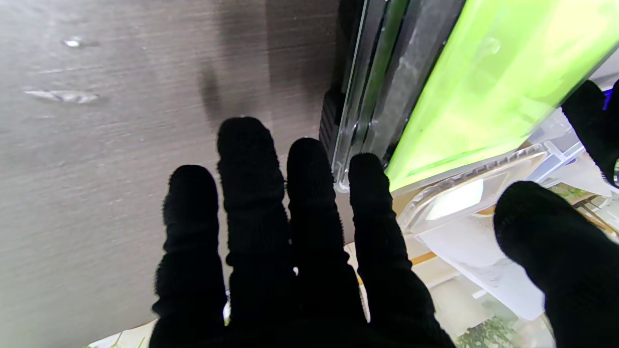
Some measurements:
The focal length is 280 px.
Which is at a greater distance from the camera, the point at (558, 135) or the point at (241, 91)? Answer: The point at (558, 135).
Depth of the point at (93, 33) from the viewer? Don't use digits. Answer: Ten centimetres.
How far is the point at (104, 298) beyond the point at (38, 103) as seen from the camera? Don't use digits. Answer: Sixteen centimetres.
